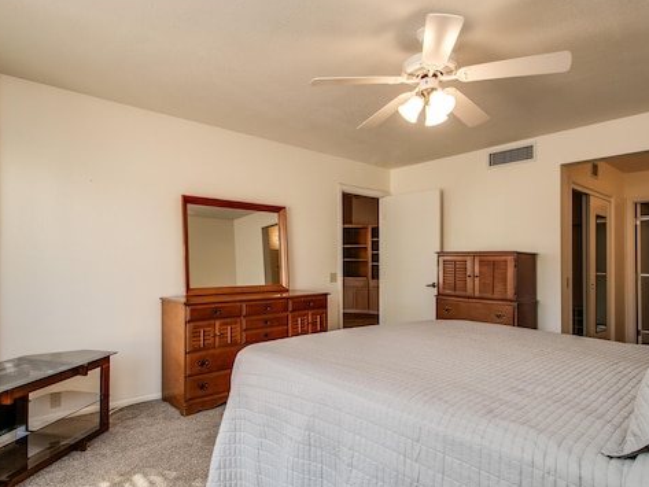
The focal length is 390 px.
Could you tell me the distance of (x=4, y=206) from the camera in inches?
98.4

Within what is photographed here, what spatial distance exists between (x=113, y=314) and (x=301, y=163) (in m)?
2.36

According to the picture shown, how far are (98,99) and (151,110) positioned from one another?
0.39 meters

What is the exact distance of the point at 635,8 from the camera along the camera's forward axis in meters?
1.95

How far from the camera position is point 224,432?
1.64 metres

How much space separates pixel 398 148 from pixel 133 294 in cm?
300

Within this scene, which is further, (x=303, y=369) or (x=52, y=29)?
(x=52, y=29)

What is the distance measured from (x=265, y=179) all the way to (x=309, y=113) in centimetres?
94

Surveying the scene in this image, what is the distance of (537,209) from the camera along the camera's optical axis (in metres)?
3.88

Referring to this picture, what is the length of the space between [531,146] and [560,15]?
2125mm

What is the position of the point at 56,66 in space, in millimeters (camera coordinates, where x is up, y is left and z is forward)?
(1114, 1695, 2419)

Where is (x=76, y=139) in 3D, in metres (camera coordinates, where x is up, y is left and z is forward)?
(0.76, 1.83, 2.80)

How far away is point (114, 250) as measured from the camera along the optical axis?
2.94 meters

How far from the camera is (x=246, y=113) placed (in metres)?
3.20

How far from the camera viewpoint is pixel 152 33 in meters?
2.09

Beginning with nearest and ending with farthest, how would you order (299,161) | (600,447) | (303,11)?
1. (600,447)
2. (303,11)
3. (299,161)

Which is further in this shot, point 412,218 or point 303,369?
point 412,218

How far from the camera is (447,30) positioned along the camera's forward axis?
1668 millimetres

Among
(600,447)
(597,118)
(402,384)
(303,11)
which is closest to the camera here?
(600,447)

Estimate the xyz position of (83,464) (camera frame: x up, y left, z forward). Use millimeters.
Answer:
(-1223, 1338, 2042)

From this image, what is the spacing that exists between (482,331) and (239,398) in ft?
4.93

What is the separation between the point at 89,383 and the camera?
2828 millimetres

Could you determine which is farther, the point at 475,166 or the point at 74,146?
the point at 475,166
